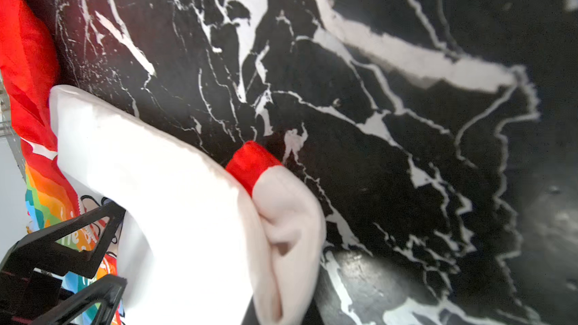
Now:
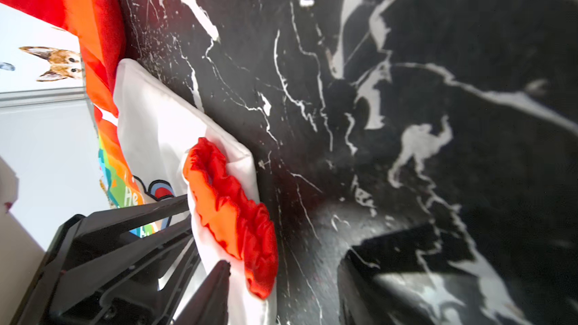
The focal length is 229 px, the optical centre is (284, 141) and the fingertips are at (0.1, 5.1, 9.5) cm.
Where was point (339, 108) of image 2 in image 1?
[247, 123]
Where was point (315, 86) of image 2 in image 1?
[230, 109]
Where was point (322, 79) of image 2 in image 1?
[233, 103]
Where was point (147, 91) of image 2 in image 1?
[92, 112]
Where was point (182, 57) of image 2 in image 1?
[122, 88]
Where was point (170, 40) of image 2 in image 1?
[110, 74]
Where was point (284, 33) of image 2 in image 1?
[204, 71]
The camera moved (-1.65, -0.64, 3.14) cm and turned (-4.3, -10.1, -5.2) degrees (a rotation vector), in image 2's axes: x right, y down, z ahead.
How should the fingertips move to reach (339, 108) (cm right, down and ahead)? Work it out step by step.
In image 1: (247, 123)
Lens distortion: small
Without the rotation = (247, 123) rotated by (4.3, 10.1, 5.2) degrees = (290, 104)
Shift in x = 290 - 339 = -49 px
Pixels from centre = 290 - 284 = 6 px
Depth = (focal length * move right - pixels from centre * move ahead) / shift = (229 * (-1.65) - 6 * 3.14) / (-49) = (-377.85 - 18.84) / (-49) = -396.69 / (-49) = 8.1 cm
Right of the camera = (x - centre x) * depth / focal length = (339 - 284) * 8.1 / 229 = 1.9 cm
Down from the camera = (y - centre y) * depth / focal length = (108 - 141) * 8.1 / 229 = -1.2 cm
From the fingertips = (right, down, depth) - fingertips = (1.9, -1.2, 8.1) - (0.1, 5.1, 9.5) = (1.8, -6.3, -1.4) cm
Would the fingertips close on that exact spot? no
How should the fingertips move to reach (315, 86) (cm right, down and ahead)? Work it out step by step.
In image 1: (230, 109)
Lens distortion: small
Without the rotation = (230, 109) rotated by (4.3, 10.1, 5.2) degrees = (275, 89)
Shift in x = 275 - 315 = -40 px
Pixels from centre = 275 - 284 = -9 px
Depth = (focal length * move right - pixels from centre * move ahead) / shift = (229 * (-1.65) - (-9) * 3.14) / (-40) = (-377.85 - (-28.26)) / (-40) = -349.59 / (-40) = 8.7 cm
Right of the camera: about 1.2 cm
Down from the camera: about -1.9 cm
From the fingertips = (right, down, depth) - fingertips = (1.2, -1.9, 8.7) - (0.1, 5.1, 9.5) = (1.1, -7.0, -0.8) cm
Would the fingertips close on that exact spot? no
